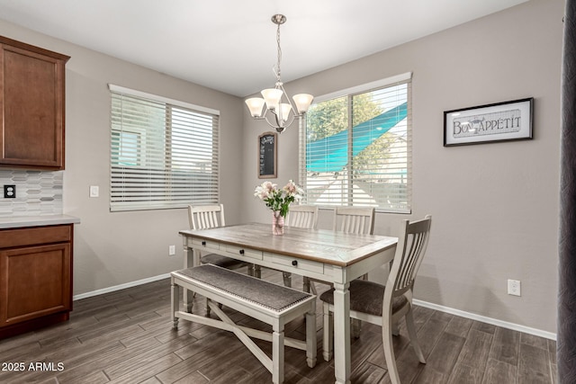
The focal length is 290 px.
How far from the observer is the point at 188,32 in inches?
109

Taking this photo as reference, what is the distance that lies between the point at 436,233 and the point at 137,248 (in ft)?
11.0

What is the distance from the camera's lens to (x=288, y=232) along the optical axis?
2598 millimetres

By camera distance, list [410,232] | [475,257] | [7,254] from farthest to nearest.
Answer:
[475,257], [7,254], [410,232]

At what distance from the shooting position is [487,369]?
6.11 feet

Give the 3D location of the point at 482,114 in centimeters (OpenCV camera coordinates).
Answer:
(170, -67, 251)

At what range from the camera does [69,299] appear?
2.49m

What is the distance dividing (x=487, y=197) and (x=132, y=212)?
3717 mm

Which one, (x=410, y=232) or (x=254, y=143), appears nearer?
(x=410, y=232)

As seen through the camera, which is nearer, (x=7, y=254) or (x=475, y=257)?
(x=7, y=254)

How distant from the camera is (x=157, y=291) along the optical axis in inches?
128

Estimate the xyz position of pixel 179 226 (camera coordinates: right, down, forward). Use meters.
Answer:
(-1.47, 0.46, 3.90)

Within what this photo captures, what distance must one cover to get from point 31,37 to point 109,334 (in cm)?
283

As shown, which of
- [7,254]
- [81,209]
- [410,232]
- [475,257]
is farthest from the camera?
[81,209]

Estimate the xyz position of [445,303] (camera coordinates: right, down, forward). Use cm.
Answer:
(149, 106, 273)

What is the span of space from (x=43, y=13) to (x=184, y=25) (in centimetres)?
116

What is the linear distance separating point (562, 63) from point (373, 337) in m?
2.27

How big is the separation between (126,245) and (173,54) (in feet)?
7.40

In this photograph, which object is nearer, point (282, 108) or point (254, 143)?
point (282, 108)

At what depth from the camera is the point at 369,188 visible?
325 centimetres

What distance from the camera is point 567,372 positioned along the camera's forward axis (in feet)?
1.52

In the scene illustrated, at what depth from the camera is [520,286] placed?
7.72ft

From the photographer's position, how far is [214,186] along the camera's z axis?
14.3ft
